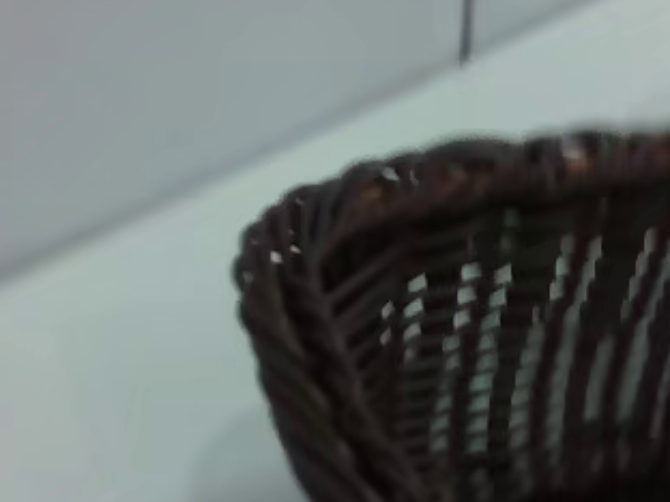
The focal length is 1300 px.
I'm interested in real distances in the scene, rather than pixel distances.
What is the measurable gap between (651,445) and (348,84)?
0.620ft

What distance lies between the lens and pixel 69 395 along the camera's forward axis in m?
0.466

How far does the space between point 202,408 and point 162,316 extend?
0.155 ft

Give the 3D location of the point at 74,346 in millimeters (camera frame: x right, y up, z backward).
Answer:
(-97, -36, -483)

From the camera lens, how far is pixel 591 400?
1.476 feet

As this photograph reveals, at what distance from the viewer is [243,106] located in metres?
0.514

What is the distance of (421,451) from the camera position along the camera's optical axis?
439 millimetres

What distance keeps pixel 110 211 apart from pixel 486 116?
0.159 metres

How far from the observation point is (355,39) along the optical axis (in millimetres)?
525

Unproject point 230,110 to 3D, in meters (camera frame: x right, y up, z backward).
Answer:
(-0.041, 0.055, -0.512)

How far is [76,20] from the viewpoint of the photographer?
0.452 meters

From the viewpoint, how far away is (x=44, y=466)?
445 mm

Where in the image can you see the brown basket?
[610,494]

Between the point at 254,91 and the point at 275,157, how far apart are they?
3.5 centimetres

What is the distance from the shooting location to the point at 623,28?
0.579 metres
